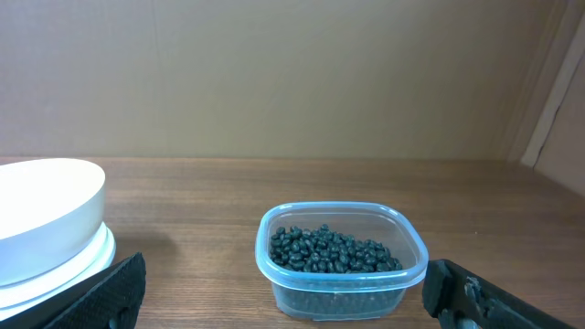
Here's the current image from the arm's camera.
Teleop check — nudging the hand 50 cm forward, would it still be short of the white bowl at (51,187)?
[1] Yes
[2] No
2

I need to line up with the white bowl at (51,187). How far sideways?
[1] left 29.6 cm
[2] right 29.6 cm
1

